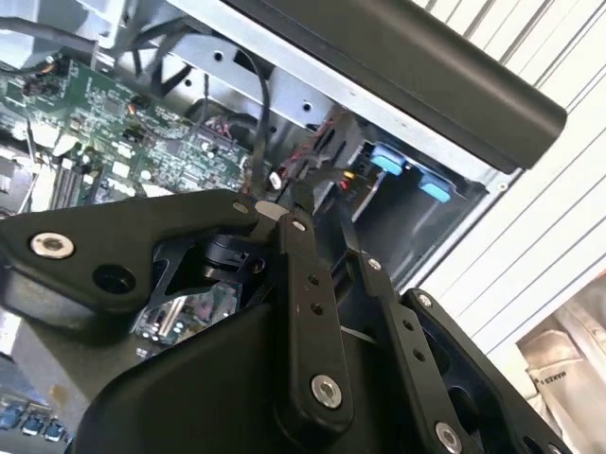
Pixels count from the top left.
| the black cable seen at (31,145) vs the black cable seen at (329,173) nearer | the black cable seen at (329,173) |
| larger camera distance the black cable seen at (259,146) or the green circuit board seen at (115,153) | the green circuit board |
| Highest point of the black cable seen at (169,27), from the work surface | 12 cm |
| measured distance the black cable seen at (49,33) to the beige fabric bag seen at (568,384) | 73 cm |
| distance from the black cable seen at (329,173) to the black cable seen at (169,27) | 12 cm |
